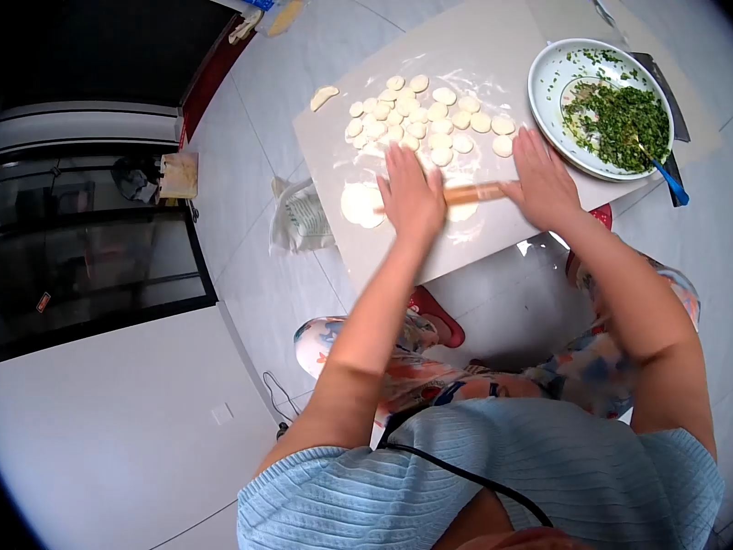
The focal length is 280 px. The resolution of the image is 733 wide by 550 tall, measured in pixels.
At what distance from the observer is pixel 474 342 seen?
791 mm

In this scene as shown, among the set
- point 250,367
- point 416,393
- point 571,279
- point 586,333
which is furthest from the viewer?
point 250,367

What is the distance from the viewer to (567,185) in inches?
11.94

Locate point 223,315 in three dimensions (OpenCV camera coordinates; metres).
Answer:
(-0.833, 0.229, 1.481)

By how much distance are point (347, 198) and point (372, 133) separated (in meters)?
0.139

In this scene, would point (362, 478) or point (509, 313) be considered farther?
point (509, 313)

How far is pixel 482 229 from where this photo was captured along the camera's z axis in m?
0.415

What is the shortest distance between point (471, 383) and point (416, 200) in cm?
30.7

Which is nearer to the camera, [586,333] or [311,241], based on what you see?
[586,333]

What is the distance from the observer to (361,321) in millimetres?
374

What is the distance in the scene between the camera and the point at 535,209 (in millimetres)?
335

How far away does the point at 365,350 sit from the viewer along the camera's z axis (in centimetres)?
35.5

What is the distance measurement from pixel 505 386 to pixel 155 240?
2520 millimetres

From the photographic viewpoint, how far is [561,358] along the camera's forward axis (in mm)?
377

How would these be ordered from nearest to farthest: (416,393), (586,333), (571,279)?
(586,333), (416,393), (571,279)

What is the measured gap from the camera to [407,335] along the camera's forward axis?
2.147 ft

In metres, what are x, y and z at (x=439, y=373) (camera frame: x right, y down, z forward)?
(0.141, 0.192, 0.518)

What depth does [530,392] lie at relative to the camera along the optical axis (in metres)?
0.369

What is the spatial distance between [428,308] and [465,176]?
0.456 metres

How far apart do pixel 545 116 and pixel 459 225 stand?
0.778 feet

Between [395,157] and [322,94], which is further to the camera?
[322,94]

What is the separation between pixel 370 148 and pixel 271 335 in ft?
3.412

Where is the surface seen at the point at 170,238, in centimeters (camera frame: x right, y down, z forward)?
(-145.5, -27.4, 172.2)
